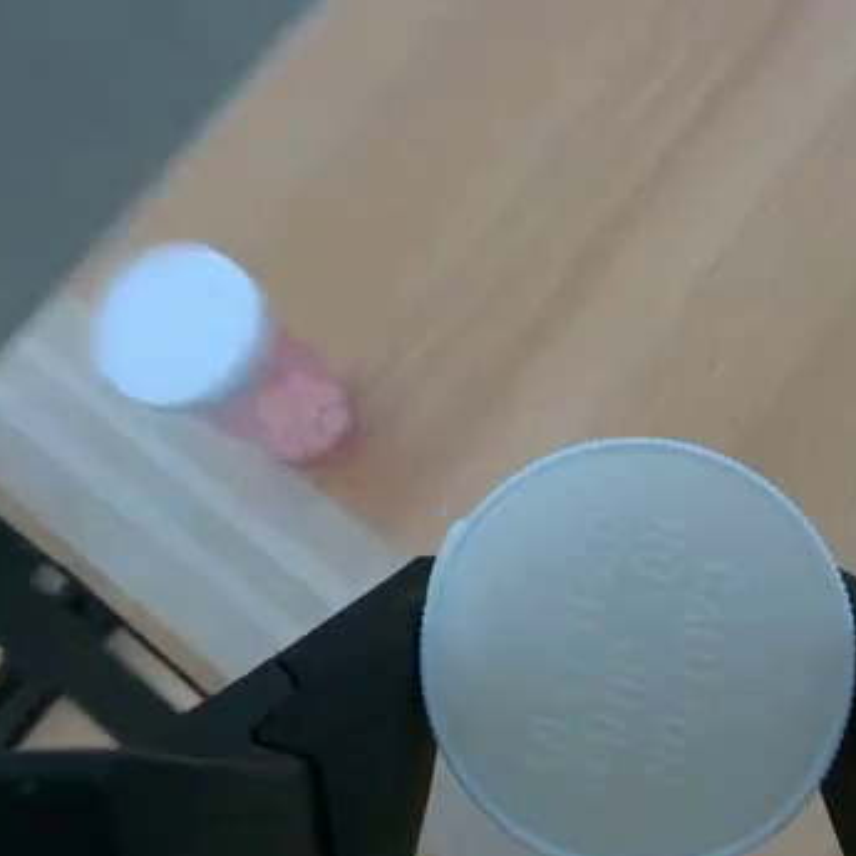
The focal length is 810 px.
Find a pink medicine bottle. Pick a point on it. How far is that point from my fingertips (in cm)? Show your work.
Where the fingertips would meet: at (608, 595), depth ≈ 11.0 cm
Pink medicine bottle: at (197, 356), depth ≈ 12.1 cm
Ahead = object depth - fingertip depth = 12.1 - 11.0 = 1.1 cm
Right of the fingertips ≈ -6.1 cm
Down from the fingertips ≈ -3.4 cm
Total distance = sqrt(ahead^2 + right^2 + down^2) = sqrt(1.1^2 + (-6.1)^2 + (-3.4)^2) = 7.1 cm
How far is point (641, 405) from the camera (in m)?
0.18
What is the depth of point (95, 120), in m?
1.31
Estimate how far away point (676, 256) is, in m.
0.18
